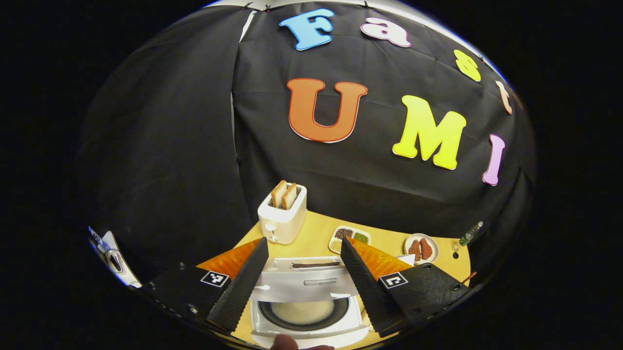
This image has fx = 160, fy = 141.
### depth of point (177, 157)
around 43.7 cm

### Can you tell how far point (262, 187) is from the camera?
around 79.2 cm

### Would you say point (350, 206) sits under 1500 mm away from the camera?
yep

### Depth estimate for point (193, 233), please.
around 56.5 cm

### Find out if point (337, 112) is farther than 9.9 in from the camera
yep

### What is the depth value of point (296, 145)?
around 64.2 cm

